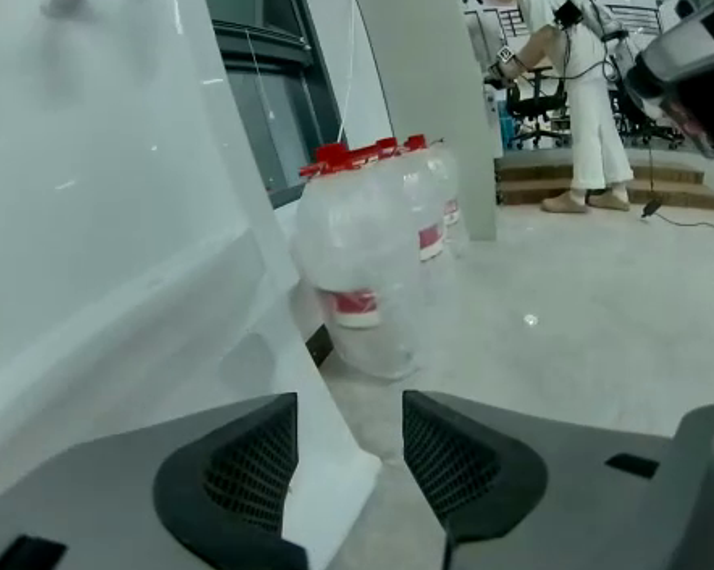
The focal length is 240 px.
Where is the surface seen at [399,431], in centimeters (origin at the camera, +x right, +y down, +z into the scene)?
(8.5, 29.0, 43.8)

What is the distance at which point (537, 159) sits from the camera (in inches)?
69.68

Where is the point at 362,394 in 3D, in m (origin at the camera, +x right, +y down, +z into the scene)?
(0.014, 0.258, 0.544)

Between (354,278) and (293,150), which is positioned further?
(293,150)

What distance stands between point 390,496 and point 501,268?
84.8 centimetres

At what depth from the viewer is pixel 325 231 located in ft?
1.465

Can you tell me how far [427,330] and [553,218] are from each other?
48.69 inches

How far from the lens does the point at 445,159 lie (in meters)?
0.901

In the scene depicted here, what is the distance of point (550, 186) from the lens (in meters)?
1.417

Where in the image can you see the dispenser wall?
[29, 222]

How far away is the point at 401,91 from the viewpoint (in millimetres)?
937

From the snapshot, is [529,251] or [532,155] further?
[532,155]

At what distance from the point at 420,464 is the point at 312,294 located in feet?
1.877

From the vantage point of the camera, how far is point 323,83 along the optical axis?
1046mm

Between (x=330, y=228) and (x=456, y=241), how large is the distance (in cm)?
74.5

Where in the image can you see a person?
[577,91]

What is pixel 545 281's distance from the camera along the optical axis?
0.725 m

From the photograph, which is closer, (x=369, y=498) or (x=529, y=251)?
(x=369, y=498)

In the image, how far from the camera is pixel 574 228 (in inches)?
40.06
